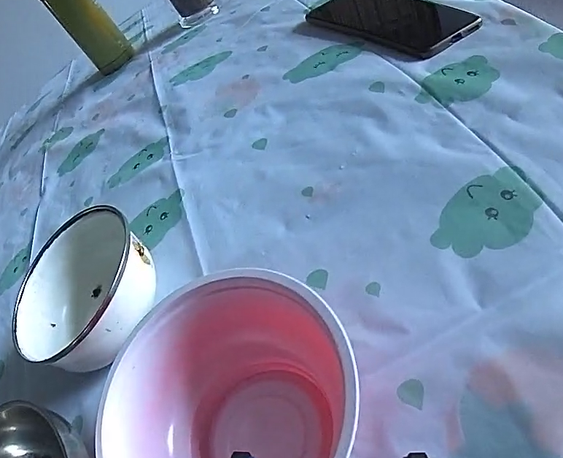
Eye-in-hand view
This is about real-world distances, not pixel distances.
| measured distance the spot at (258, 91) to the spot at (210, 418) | 0.268m. |
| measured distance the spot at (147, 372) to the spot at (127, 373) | 0.009m. |
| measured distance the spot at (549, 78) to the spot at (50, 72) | 2.020m. |
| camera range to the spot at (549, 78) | 0.255m. |
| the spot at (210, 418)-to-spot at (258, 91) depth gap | 0.168m. |
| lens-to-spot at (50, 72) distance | 1.749m. |
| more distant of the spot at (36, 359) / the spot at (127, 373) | The spot at (36, 359). |
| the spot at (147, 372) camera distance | 0.186m. |
